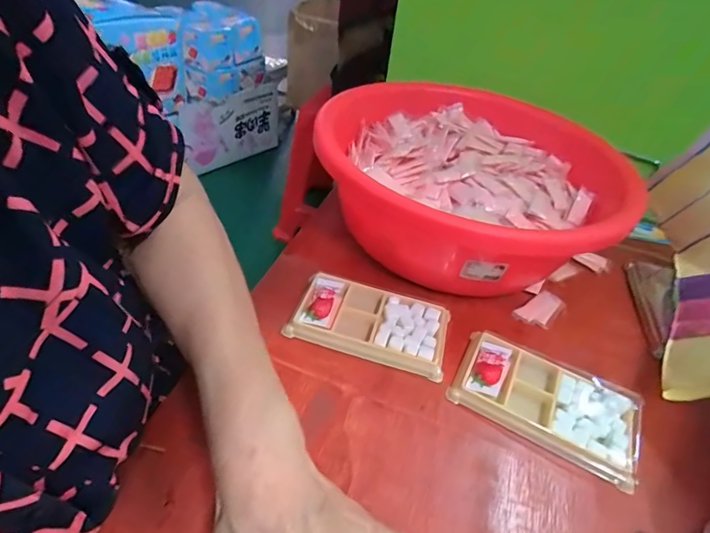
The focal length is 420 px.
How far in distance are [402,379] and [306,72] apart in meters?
1.514

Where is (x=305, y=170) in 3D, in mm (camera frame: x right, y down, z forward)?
(-170, -329, 1423)

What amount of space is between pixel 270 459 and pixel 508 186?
34.6cm

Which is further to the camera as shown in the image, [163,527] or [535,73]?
[535,73]

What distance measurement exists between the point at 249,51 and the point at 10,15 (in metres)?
1.732

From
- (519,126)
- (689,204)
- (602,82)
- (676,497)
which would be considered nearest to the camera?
(676,497)

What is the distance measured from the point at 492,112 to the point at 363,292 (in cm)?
30.6

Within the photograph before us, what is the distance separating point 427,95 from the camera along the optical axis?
1.702 feet

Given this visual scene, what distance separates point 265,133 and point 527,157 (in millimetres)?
1593

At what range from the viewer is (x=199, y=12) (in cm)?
168.6

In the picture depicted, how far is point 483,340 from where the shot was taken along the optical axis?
36.9 cm

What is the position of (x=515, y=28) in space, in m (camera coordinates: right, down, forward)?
(0.122, -0.182, 0.319)

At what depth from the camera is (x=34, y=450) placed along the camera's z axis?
0.189 m

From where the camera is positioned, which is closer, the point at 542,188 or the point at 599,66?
the point at 599,66

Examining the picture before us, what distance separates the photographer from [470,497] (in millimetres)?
277

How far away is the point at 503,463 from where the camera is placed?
0.958ft

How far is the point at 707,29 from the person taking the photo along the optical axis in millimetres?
279

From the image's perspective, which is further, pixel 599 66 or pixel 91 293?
pixel 599 66

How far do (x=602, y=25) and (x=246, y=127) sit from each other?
1.709m

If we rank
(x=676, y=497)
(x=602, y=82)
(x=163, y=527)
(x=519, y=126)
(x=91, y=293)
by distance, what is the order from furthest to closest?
1. (x=519, y=126)
2. (x=602, y=82)
3. (x=676, y=497)
4. (x=163, y=527)
5. (x=91, y=293)

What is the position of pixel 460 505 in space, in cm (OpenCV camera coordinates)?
(6.9, 15.6, 27.3)

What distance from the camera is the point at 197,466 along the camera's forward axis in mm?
275

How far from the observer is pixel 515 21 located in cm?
30.6
